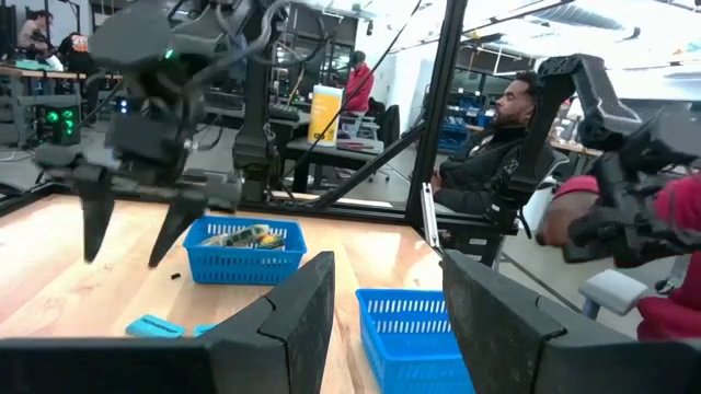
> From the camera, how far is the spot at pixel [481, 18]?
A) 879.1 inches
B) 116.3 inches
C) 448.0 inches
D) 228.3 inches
B
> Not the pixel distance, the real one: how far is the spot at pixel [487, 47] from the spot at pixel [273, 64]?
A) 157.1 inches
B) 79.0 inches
A
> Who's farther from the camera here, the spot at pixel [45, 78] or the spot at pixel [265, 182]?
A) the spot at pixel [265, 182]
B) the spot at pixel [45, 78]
B
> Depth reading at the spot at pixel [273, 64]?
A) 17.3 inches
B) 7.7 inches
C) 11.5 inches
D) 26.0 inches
D
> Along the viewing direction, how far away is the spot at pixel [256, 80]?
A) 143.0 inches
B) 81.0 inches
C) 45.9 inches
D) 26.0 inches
D
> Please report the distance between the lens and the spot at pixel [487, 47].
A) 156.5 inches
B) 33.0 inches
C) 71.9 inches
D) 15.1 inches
A
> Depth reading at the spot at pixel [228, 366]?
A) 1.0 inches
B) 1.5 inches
B
